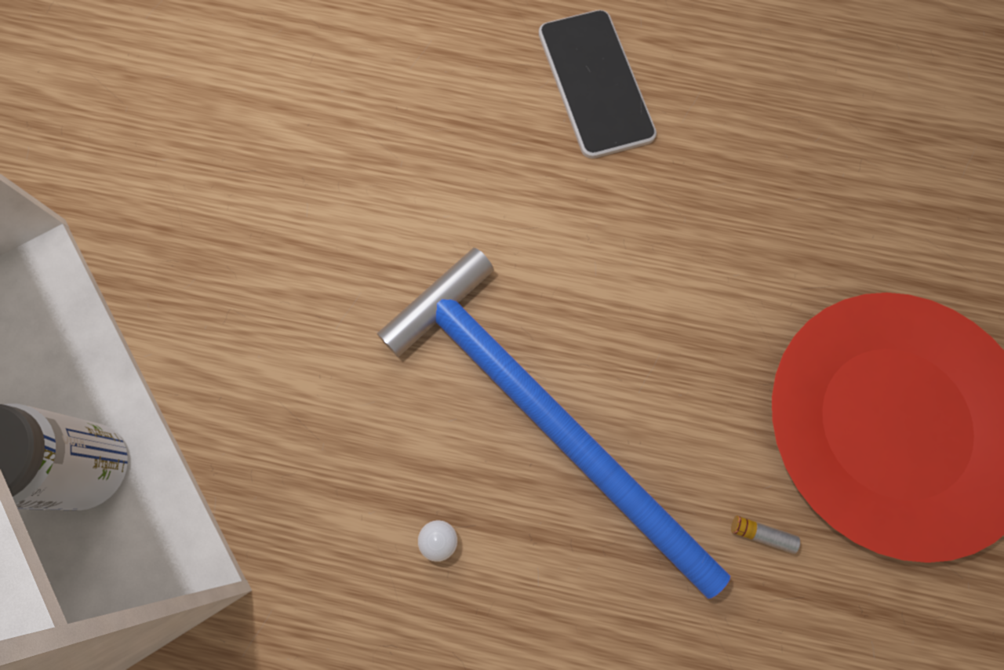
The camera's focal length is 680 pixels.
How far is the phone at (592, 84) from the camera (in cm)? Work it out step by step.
Actual size ≈ 7.2 cm
Endpoints: (561, 96), (631, 70)
Size in pixels = sqrt((631 - 561)^2 + (96 - 70)^2) = 75 px
Depth = focal length * actual size / size in pixels = 680 * 7.2 / 75 = 65.3 cm
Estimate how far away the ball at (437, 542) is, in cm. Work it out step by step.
Actual size ≈ 2.9 cm
Endpoints: (437, 521), (437, 561)
Size in pixels = 561 - 521 = 40 px
Depth = focal length * actual size / size in pixels = 680 * 2.9 / 40 = 49.3 cm
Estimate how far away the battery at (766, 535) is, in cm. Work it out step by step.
Actual size ≈ 5.4 cm
Endpoints: (732, 523), (798, 546)
Size in pixels = sqrt((798 - 732)^2 + (546 - 523)^2) = 70 px
Depth = focal length * actual size / size in pixels = 680 * 5.4 / 70 = 52.5 cm
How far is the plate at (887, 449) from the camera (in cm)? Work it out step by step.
Actual size ≈ 21.6 cm
Endpoints: (887, 293), (887, 555)
Size in pixels = 555 - 293 = 262 px
Depth = focal length * actual size / size in pixels = 680 * 21.6 / 262 = 56.1 cm
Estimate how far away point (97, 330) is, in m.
0.570
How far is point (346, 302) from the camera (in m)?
0.590
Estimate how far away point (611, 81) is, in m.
0.643
